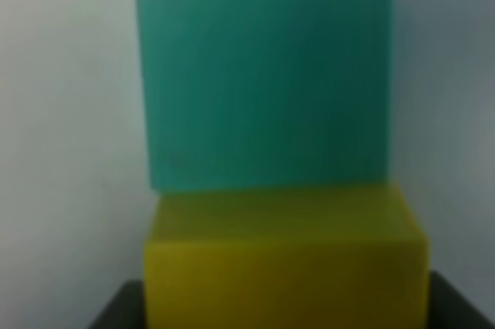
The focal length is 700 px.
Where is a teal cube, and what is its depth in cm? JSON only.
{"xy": [239, 89], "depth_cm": 12.8}
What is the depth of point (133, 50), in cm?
14.5
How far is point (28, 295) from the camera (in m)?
0.157
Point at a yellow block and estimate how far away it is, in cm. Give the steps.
Pixel: (288, 294)
Edges: (146, 298), (427, 298)
Apparent span = 427 - 146 = 281 px
Real span: about 4.2 cm
Distance from the camera = focal length * real span / apparent span = 700 * 4.2 / 281 = 10.5 cm
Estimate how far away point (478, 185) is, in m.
0.161
